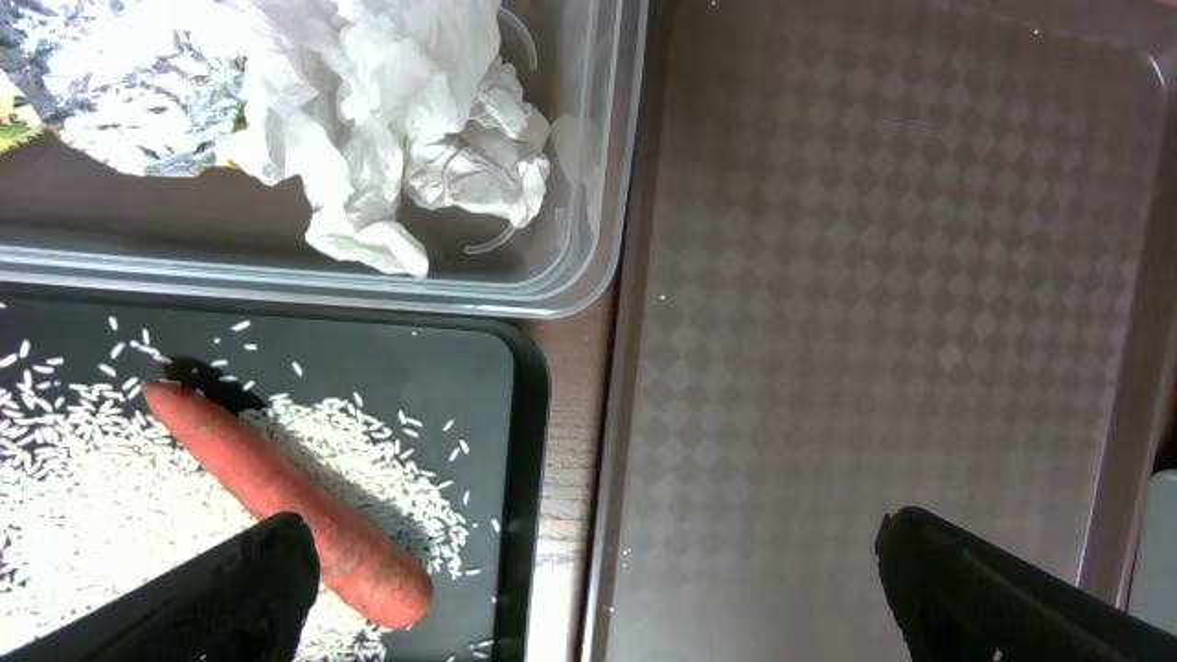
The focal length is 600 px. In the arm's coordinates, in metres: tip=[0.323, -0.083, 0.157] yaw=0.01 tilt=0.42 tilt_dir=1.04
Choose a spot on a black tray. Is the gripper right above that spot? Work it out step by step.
Black tray: at (434, 366)
Going straight down, the gripper lands at: (504, 374)
Error right in the picture ≈ -0.028 m
Error up in the picture ≈ 0.003 m
Picture right, in the arm's axes = (cos(yaw), sin(yaw)) = (cos(0.01), sin(0.01)) = (1.000, 0.010)
Picture up, in the arm's axes = (-sin(yaw), cos(yaw)) = (-0.010, 1.000)
Move = error right · picture right + error up · picture up = -0.028 · (1.000, 0.010) + 0.003 · (-0.010, 1.000) = (-0.028, 0.003) m
Goal = tip + move = (0.323, -0.083) + (-0.028, 0.003) = (0.295, -0.080) m
Length of the move = √((-0.028)² + 0.003²) = 0.028 m
Lined up (within 0.02 m)? 0.028 ≥ 0.02, so no
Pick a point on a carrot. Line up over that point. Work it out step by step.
Carrot: at (374, 572)
Going straight down, the gripper lands at: (504, 374)
Error right in the picture ≈ -0.052 m
Error up in the picture ≈ -0.070 m
Picture right, in the arm's axes = (cos(yaw), sin(yaw)) = (cos(0.01), sin(0.01)) = (1.000, 0.010)
Picture up, in the arm's axes = (-sin(yaw), cos(yaw)) = (-0.010, 1.000)
Move = error right · picture right + error up · picture up = -0.052 · (1.000, 0.010) + (-0.070) · (-0.010, 1.000) = (-0.051, -0.071) m
Goal = tip + move = (0.323, -0.083) + (-0.051, -0.071) = (0.272, -0.154) m
Length of the move = √((-0.051)² + (-0.071)²) = 0.087 m
Lined up before the move (within 0.02 m)? 0.087 ≥ 0.02, so no
